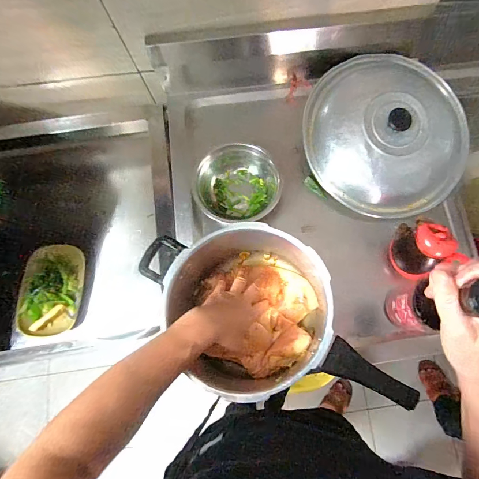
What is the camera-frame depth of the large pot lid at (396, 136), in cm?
62.9
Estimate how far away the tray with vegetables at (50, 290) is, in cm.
71.8
